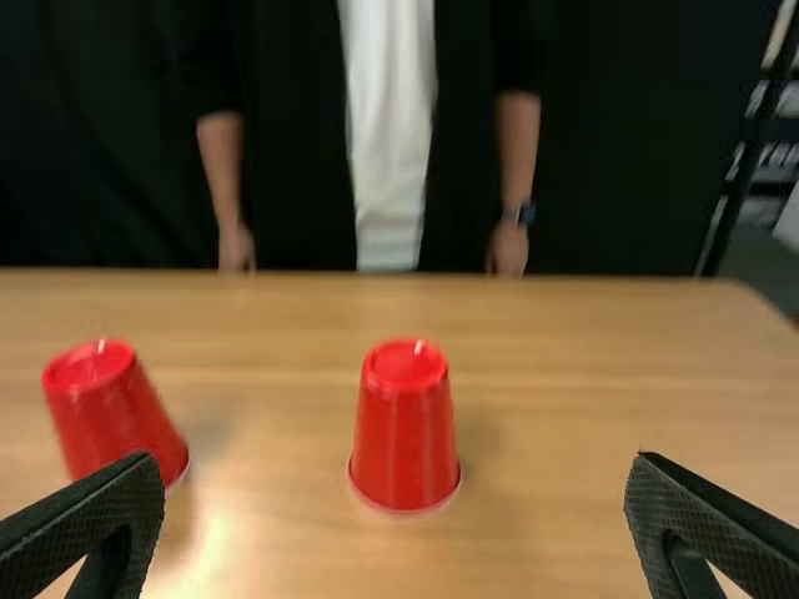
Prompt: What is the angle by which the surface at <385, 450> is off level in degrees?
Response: 84

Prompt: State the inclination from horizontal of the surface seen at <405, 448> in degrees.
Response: 83

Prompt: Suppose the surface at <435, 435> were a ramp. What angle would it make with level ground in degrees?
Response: 83

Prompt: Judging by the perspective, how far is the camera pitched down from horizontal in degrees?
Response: 30

